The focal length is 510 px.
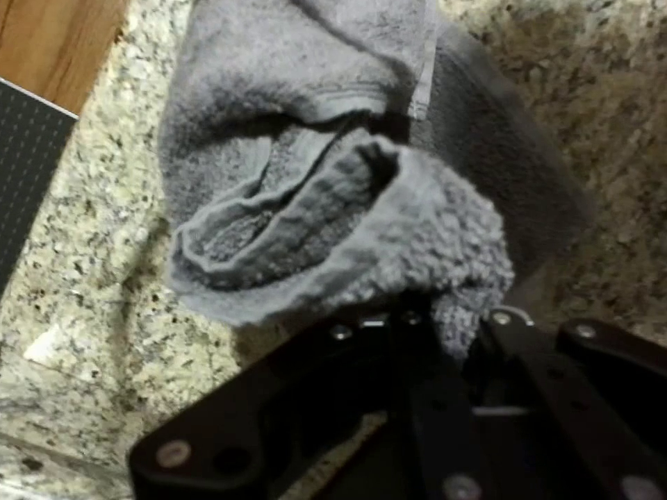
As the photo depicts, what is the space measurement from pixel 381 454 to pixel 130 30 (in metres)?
0.303

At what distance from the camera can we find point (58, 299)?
0.350 meters

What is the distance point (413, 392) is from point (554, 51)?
0.324 m

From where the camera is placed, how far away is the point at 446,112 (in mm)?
331

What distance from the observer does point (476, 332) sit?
0.138 metres

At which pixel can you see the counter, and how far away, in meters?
(64,292), 0.349 meters

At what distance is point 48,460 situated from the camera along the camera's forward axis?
283 millimetres

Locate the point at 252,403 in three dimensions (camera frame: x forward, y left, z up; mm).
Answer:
(96, 15, -29)

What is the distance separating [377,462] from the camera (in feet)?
0.280

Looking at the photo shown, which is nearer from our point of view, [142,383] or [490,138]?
[490,138]

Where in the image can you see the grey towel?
[335,202]

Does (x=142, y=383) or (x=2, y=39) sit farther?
(x=2, y=39)

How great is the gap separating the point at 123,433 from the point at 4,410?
0.237ft

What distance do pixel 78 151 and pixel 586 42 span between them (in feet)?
1.113

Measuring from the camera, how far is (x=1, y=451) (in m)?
0.271

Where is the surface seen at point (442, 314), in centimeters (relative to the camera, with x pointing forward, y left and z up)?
(12.4, -2.7, -1.6)

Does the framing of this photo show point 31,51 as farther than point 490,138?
Yes

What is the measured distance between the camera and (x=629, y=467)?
7.2 centimetres

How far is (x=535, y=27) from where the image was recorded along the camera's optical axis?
0.334m
